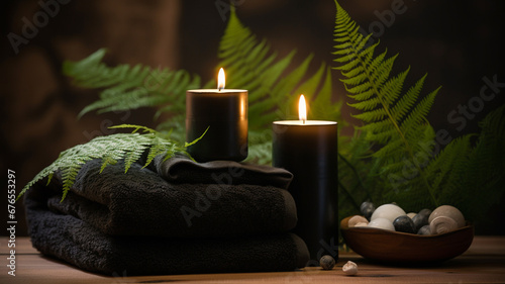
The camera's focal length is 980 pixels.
Could you estimate how far the wooden bowl @ (406, 245) is from the camera (m)? Digits only.
1.087

What is the distance between the camera and the tall black candle @ (311, 180) (m)? Digits only.
1.118

Say the depth of the fern frond @ (106, 154). Measure in m. Digits only.
1.090

